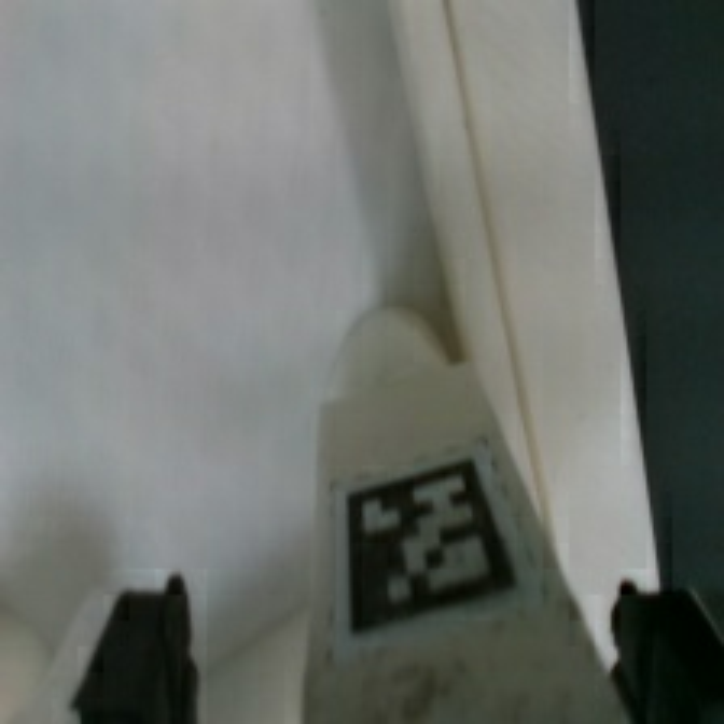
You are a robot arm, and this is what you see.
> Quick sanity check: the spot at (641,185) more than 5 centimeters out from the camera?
yes
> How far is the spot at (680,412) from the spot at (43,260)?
approximately 15.9 centimeters
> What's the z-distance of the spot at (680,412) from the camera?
approximately 13.6 centimeters
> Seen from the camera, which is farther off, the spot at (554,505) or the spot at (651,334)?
the spot at (651,334)
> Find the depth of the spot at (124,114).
approximately 11.3 centimeters
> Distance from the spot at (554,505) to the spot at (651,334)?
approximately 4.7 centimeters
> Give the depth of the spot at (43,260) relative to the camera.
approximately 11.7 centimeters
